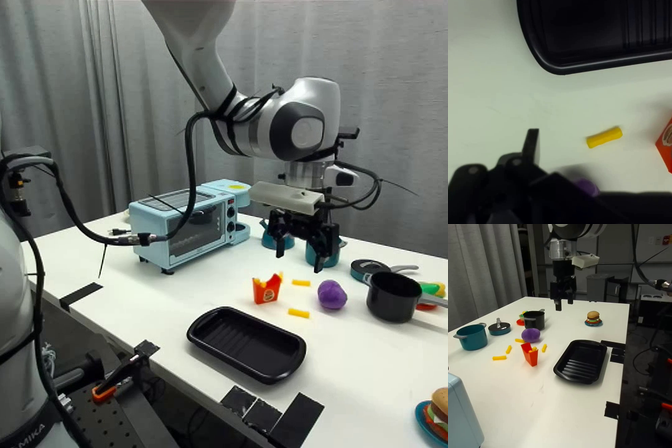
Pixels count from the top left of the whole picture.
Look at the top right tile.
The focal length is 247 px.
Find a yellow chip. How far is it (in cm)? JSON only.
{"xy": [604, 137], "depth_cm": 36.5}
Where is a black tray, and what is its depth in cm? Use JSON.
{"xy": [582, 22], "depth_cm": 31.8}
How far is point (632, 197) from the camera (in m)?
0.095
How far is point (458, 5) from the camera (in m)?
0.311
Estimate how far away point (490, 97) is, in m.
0.351
